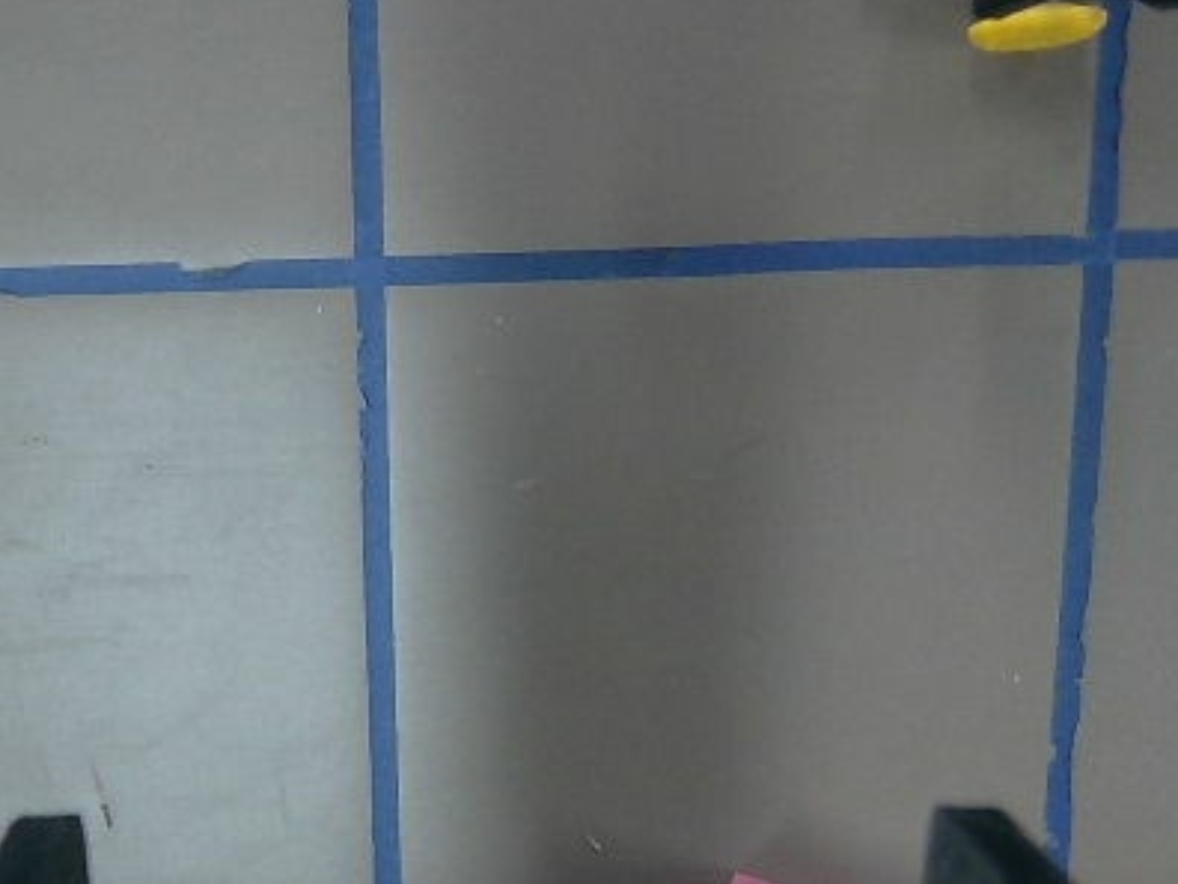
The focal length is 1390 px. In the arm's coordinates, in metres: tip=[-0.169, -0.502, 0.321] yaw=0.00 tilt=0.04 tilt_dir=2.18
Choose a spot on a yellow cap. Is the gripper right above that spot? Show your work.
Yellow cap: at (1006, 34)
Going straight down, the gripper lands at: (480, 448)
Error right in the picture ≈ 0.161 m
Error up in the picture ≈ 0.128 m
Picture right, in the arm's axes = (cos(yaw), sin(yaw)) = (cos(0.00), sin(0.00)) = (1.000, 0.000)
Picture up, in the arm's axes = (-sin(yaw), cos(yaw)) = (0.000, 1.000)
Move = error right × picture right + error up × picture up = 0.161 × (1.000, 0.000) + 0.128 × (0.000, 1.000) = (0.161, 0.128) m
Target = tip + move = (-0.169, -0.502) + (0.161, 0.128) = (-0.008, -0.374) m
Distance to move = √(0.161² + 0.128²) = 0.206 m
Lined up (within 0.02 m)? 0.206 ≥ 0.02, so no
